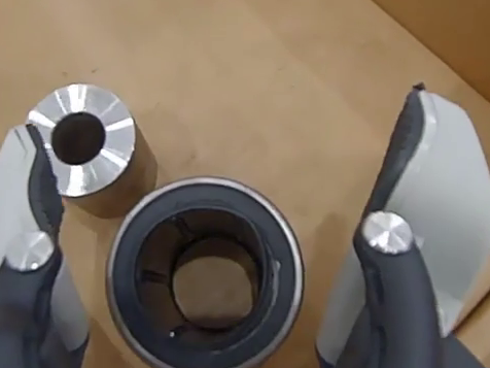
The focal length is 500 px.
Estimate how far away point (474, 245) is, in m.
0.089
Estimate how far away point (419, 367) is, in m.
0.068
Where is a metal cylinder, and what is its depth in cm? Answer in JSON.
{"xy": [204, 274], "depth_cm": 19.0}
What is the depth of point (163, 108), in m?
0.215
